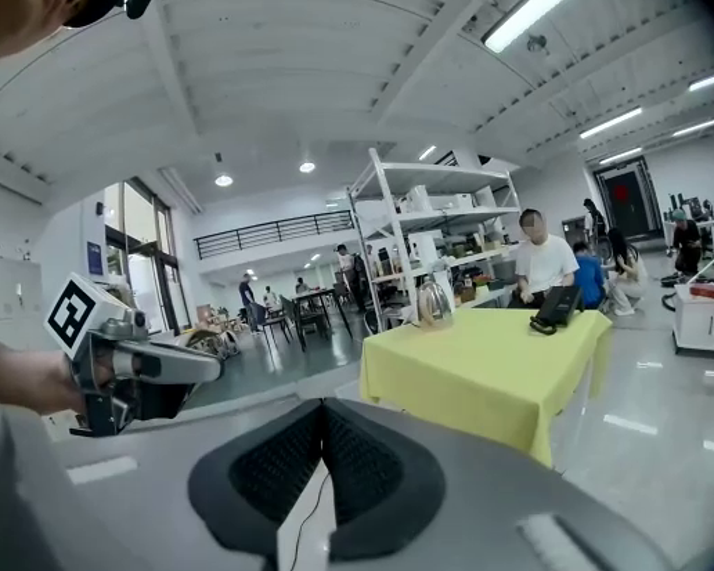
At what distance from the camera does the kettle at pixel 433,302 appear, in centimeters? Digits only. 91
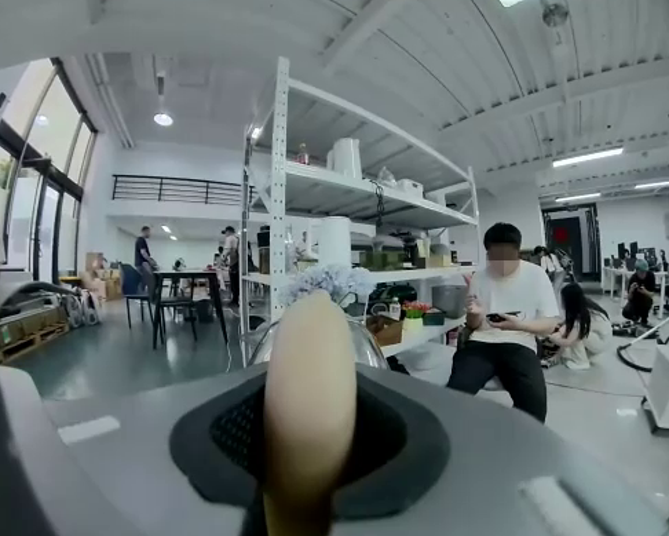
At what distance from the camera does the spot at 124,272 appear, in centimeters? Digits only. 189
